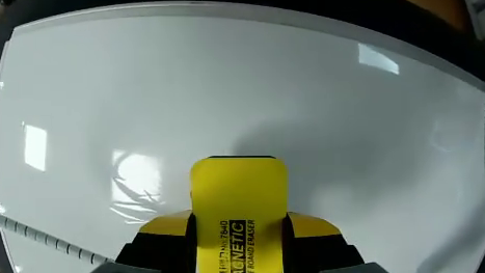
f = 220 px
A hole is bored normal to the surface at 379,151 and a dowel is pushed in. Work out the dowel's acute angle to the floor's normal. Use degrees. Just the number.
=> 0
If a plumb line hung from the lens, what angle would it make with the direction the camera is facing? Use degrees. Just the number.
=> 1
